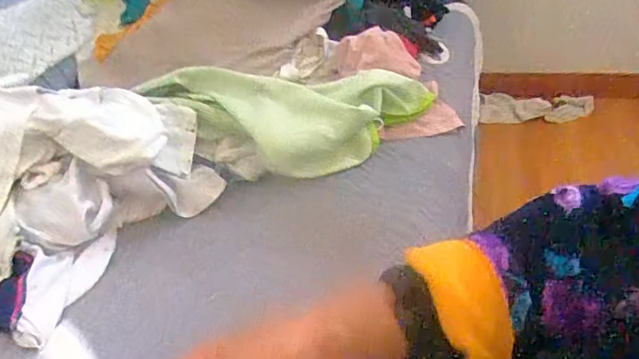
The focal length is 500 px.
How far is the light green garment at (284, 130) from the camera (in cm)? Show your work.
Edge pixels: (133, 90), (436, 94)
Physical span ≈ 39.4 cm
Span in the image = sqrt((436 - 133)^2 + (94 - 90)^2) = 303 px
Depth = focal length * physical span / span in the image = 500 * 39.4 / 303 = 65.0 cm
